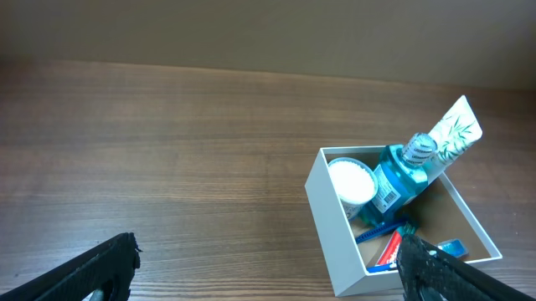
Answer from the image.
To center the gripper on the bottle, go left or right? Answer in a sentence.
Aligning the TCP with the bottle requires a shift to the right.
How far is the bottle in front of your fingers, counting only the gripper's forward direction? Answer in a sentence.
The axial distance from the jaws to the bottle is 0.247 meters.
